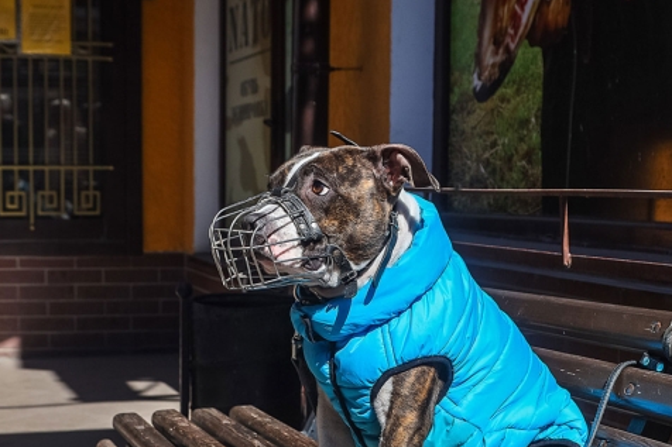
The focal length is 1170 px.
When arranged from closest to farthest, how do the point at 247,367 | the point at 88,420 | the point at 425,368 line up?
the point at 425,368
the point at 247,367
the point at 88,420

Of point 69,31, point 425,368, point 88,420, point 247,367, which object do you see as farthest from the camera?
point 69,31

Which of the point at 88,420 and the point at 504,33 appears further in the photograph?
the point at 88,420

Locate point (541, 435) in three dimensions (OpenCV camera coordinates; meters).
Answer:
(0.44, 0.45, 2.47)

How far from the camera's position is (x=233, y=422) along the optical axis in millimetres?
3670

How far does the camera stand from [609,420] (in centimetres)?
346

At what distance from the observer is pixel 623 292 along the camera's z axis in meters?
3.59

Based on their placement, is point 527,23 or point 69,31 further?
point 69,31

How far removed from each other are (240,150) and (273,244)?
551cm

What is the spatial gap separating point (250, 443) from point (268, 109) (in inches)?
156

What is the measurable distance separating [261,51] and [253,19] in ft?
0.95

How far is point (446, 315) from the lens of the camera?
2352 mm

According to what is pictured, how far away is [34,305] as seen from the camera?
7.93 metres

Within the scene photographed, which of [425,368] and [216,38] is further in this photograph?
[216,38]

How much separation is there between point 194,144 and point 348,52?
104 inches

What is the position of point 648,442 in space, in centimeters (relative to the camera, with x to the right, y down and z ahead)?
(66, 46, 242)

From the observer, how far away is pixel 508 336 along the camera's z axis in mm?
2493

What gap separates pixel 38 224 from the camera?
7.95 metres

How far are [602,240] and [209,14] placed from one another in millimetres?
4616

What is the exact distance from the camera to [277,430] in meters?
3.46

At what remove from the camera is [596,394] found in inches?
108

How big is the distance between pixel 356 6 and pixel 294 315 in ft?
11.0

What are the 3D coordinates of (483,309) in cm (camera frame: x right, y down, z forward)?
(32, 18, 249)
